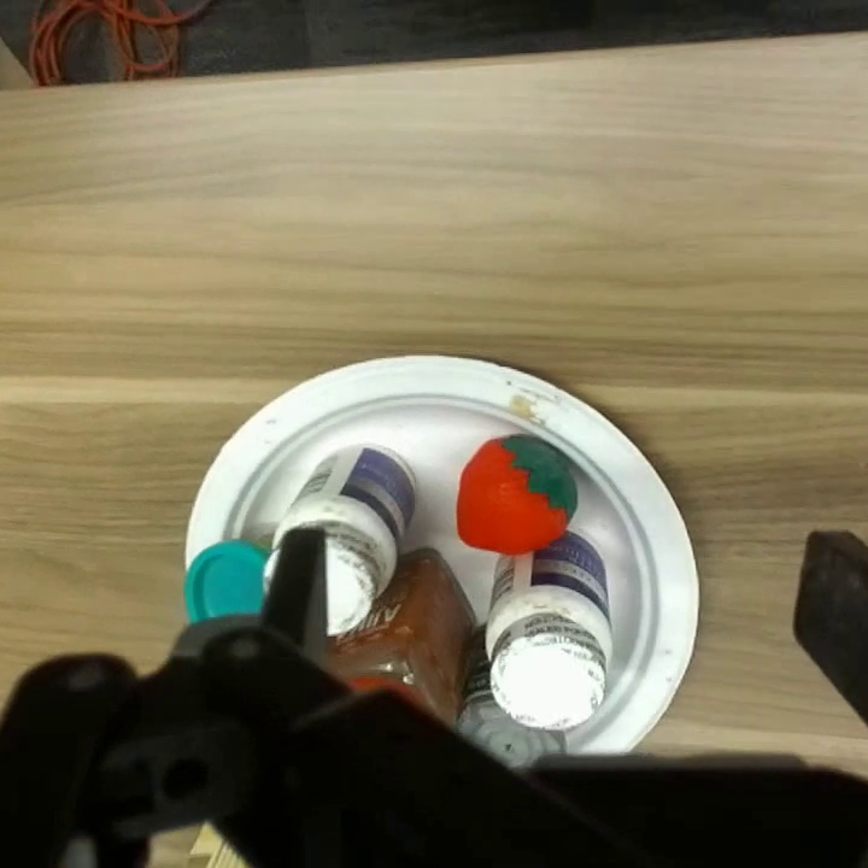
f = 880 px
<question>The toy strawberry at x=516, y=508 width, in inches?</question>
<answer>I'd put it at 1.8 inches.</answer>
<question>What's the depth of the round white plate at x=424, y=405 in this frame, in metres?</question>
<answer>It's roughly 0.376 metres from the lens.</answer>
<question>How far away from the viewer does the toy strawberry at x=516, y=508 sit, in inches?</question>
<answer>Approximately 13.4 inches.</answer>
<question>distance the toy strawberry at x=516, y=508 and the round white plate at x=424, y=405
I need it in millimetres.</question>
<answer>My estimate is 65 millimetres.</answer>
